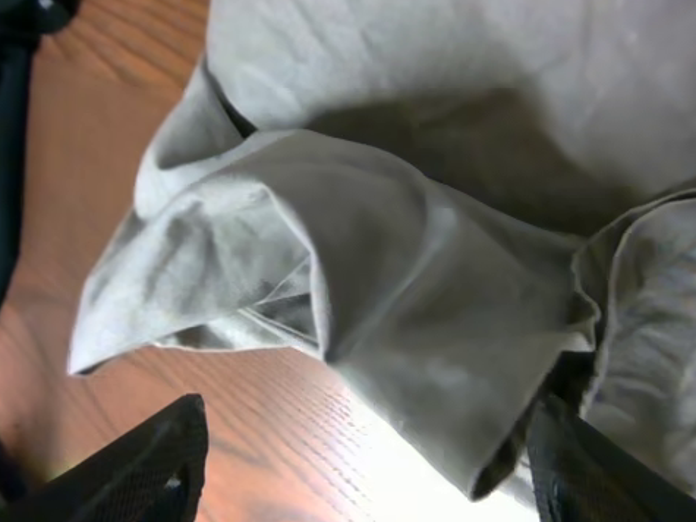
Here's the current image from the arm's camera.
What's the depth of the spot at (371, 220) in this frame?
5.3 in
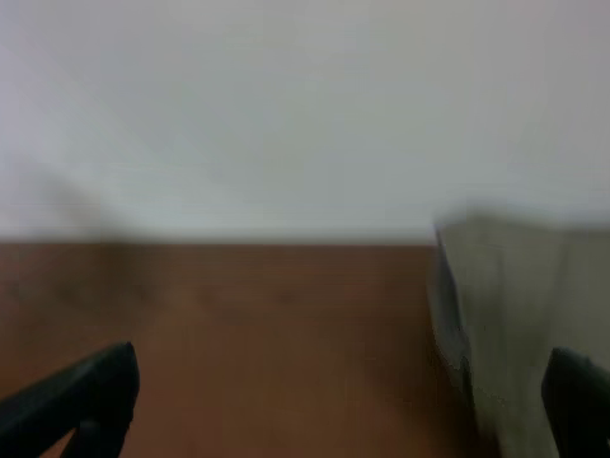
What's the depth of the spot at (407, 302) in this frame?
19.4 in
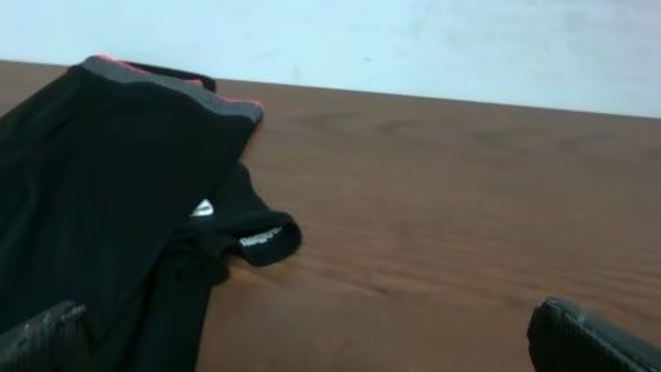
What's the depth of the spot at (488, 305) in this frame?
12.9 in
